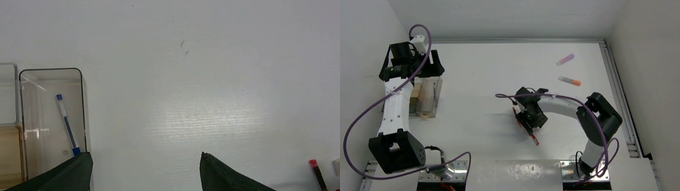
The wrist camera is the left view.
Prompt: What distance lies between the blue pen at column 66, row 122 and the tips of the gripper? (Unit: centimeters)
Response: 25.1 centimeters

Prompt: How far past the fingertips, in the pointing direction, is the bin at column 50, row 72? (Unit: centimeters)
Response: 22.1 centimeters

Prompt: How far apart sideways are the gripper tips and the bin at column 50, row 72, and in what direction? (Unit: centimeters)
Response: 15.0 centimeters to the left

